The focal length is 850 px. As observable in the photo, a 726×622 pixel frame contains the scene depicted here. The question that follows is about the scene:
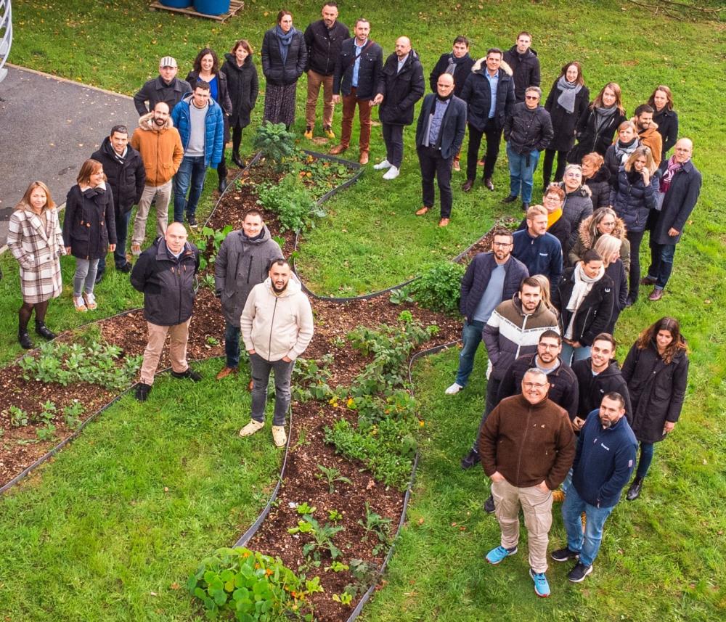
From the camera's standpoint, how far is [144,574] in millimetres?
6668

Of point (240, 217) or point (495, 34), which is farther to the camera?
point (495, 34)

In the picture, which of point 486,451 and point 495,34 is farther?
point 495,34

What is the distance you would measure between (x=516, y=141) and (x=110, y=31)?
8.50 m

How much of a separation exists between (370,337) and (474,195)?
4135 millimetres

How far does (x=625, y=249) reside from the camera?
887 cm

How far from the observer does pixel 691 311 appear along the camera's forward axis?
1059cm

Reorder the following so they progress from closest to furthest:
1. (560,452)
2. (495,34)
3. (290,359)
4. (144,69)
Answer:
(560,452)
(290,359)
(144,69)
(495,34)

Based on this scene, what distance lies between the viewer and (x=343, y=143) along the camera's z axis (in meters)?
13.2

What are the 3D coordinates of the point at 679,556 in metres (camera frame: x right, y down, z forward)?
(2.72, 2.11, 7.34)

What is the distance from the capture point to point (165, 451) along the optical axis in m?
7.78

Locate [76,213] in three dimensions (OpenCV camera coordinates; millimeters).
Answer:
(-2983, -1021, 8891)

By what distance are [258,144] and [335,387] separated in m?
4.72

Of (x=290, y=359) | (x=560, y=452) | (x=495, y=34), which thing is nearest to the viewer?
(x=560, y=452)

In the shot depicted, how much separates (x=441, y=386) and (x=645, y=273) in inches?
149

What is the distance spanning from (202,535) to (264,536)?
52 centimetres

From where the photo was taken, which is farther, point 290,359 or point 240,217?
point 240,217

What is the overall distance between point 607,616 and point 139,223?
673 cm

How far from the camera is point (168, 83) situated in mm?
10609

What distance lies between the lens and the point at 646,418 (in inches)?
291

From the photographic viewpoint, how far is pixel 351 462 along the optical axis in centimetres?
802

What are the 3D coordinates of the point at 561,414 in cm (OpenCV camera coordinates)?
(148, 77, 635)

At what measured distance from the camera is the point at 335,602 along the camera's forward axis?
6.71m
